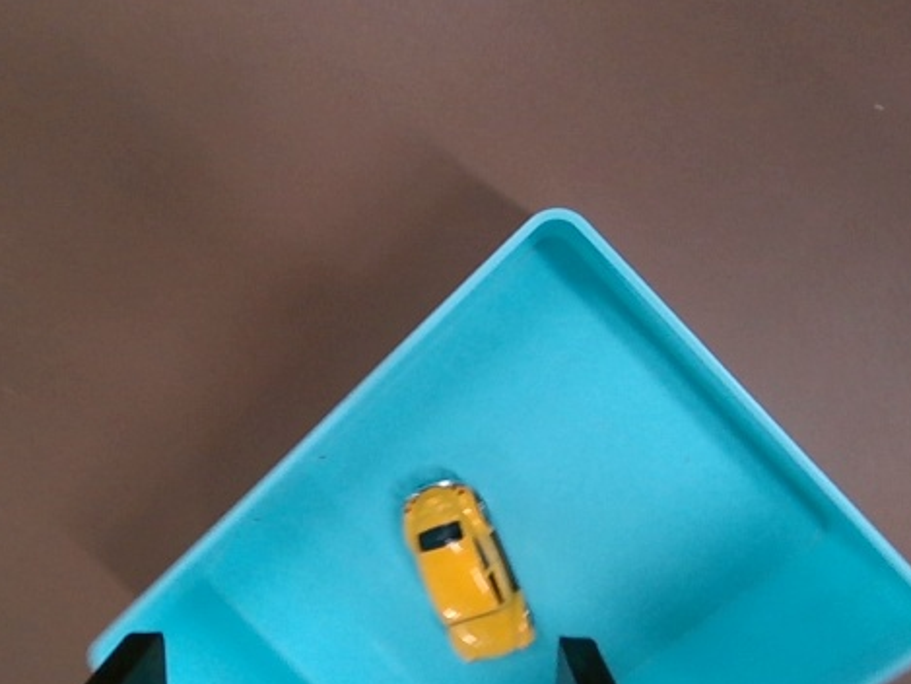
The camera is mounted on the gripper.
Width of the yellow beetle car please. Report lengths in cm. Round it. approximately 4 cm
Tell me how far it is between the turquoise bin located at (673,531) and the yellow beetle car located at (447,531). Report lengths in cm. Round it. approximately 13 cm
What length does the yellow beetle car have? Report lengths in cm. Round it. approximately 10 cm
